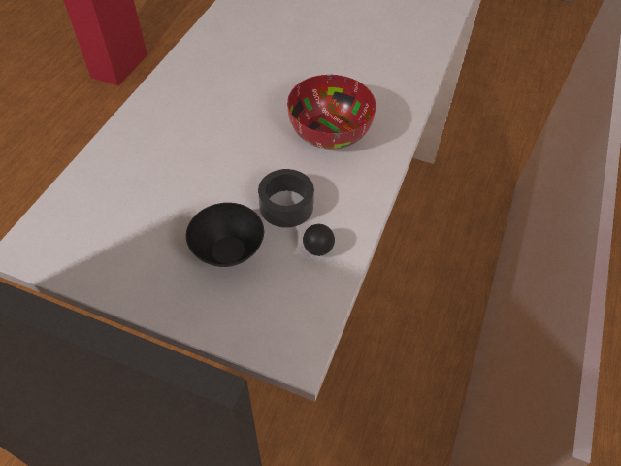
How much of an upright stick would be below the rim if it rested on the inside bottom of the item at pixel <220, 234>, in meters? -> 0.053 m
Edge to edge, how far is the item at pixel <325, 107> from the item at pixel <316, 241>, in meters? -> 0.189 m
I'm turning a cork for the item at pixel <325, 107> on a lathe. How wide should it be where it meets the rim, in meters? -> 0.174 m
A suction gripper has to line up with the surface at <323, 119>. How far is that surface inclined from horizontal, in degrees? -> 0 degrees
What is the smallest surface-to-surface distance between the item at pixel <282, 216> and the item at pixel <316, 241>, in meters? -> 0.035 m
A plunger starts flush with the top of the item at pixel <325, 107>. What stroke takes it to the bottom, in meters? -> 0.075 m
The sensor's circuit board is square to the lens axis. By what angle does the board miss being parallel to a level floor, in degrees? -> 36 degrees
